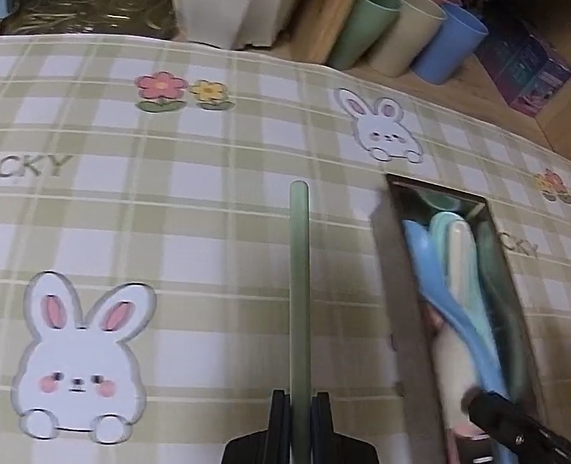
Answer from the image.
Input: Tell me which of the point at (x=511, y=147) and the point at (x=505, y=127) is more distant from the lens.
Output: the point at (x=505, y=127)
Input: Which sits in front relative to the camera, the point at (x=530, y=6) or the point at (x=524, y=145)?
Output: the point at (x=524, y=145)
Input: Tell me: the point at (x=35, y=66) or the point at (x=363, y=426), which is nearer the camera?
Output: the point at (x=363, y=426)
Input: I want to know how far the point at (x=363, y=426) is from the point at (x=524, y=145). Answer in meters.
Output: about 0.441 metres
